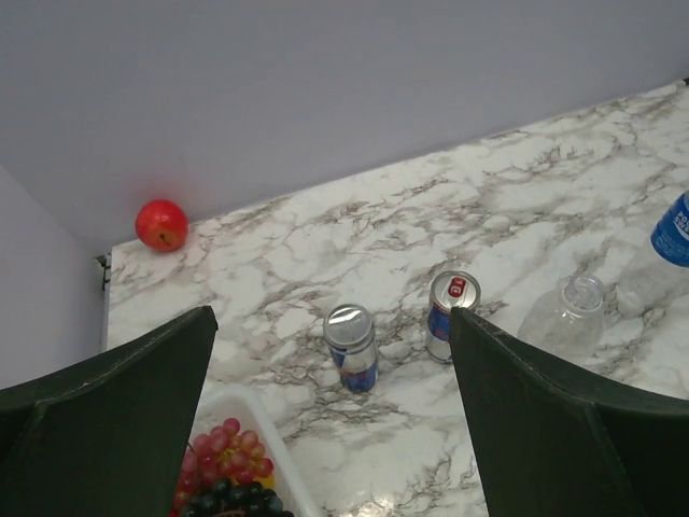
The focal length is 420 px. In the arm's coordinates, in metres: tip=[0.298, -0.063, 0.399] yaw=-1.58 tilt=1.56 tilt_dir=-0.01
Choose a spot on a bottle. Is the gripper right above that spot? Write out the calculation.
Bottle: pixel (563, 323)
Spot straight below the gripper: (379, 507)
Offset right in the picture ≈ 0.171 m
Offset up in the picture ≈ 0.108 m
Picture right, in the arm's axes = (cos(yaw), sin(yaw)) = (cos(-1.58), sin(-1.58)) = (-0.009, -1.000)
Picture up, in the arm's axes = (-sin(yaw), cos(yaw)) = (1.000, -0.009)
Move = offset right * picture right + offset up * picture up = 0.171 * (-0.009, -1.000) + 0.108 * (1.000, -0.009) = (0.106, -0.172) m
New position = tip + move = (0.298, -0.063) + (0.106, -0.172) = (0.404, -0.235) m
Length of the move = sqrt(0.106^2 + (-0.172)^2) = 0.202 m
Lined up (within 0.02 m)? 0.202 >= 0.02, so no
